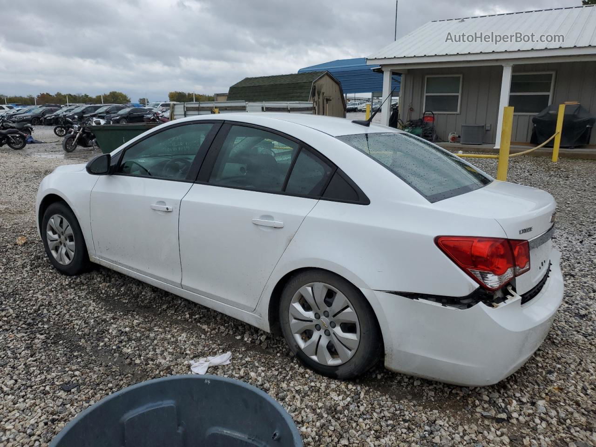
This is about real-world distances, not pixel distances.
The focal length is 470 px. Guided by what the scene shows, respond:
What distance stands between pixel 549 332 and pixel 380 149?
71.5 inches

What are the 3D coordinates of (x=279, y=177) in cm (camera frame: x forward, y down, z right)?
(291, -29, -11)

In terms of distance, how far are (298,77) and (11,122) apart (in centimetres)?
1237

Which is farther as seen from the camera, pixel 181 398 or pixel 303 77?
pixel 303 77

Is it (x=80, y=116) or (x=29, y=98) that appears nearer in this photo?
(x=80, y=116)

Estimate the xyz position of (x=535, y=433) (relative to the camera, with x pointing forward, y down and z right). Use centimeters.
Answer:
(237, 106, 120)

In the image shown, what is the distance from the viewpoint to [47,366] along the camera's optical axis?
2.94 metres

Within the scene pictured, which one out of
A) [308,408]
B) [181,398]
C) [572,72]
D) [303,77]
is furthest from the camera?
[303,77]

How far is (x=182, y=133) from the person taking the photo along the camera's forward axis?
11.7 feet

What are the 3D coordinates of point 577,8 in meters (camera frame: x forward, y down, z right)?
(14.70, -6.73, 8.76)

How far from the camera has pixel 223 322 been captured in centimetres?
353

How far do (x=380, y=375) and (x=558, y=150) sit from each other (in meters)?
11.3

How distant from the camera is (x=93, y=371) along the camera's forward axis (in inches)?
114

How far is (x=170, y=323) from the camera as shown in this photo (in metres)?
3.52

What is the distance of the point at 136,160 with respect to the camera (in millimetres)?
3760

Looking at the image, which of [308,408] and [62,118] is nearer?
[308,408]

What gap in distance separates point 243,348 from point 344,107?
18458 millimetres

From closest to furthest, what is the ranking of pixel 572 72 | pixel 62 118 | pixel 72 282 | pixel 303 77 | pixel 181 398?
pixel 181 398
pixel 72 282
pixel 572 72
pixel 303 77
pixel 62 118

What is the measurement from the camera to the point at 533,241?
2.45 meters

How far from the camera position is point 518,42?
12.9 m

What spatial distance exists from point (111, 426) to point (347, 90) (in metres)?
21.5

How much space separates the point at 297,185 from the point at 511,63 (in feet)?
39.4

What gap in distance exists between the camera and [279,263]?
274cm
